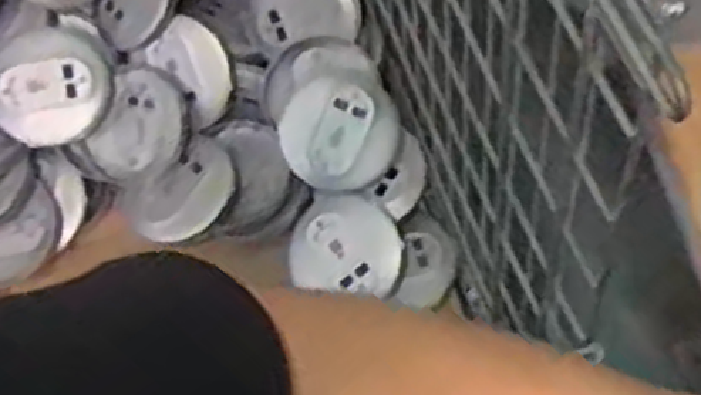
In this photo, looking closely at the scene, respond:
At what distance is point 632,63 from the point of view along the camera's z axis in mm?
526

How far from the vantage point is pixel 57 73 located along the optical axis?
1.127 metres

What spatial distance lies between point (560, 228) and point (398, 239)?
0.424 metres

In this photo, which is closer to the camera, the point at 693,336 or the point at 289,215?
the point at 693,336

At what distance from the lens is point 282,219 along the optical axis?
3.888 ft

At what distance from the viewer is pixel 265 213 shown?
1191 millimetres

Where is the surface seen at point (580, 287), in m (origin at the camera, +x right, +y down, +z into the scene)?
(0.172, 0.068, 0.808)

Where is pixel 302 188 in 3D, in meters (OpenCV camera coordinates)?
(-0.052, -0.010, 1.186)

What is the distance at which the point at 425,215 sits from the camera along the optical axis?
1.199 m

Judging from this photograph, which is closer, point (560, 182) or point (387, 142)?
point (560, 182)

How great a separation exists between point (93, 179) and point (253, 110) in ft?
0.608

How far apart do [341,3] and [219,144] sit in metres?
0.204

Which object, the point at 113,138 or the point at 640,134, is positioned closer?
the point at 640,134

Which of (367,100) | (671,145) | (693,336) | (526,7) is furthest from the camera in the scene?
(367,100)

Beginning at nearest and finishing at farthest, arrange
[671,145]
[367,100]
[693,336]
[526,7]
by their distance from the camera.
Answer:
[671,145] → [526,7] → [693,336] → [367,100]

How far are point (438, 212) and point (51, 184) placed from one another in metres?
0.416

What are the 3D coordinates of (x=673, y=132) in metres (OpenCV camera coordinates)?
(0.168, -0.034, 0.559)

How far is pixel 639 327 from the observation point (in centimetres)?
76.7

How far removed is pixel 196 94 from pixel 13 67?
0.188 metres

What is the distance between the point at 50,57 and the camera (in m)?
1.134

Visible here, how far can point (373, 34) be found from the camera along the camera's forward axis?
1.298 m

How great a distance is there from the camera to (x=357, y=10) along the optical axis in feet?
3.945

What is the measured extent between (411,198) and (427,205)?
27mm
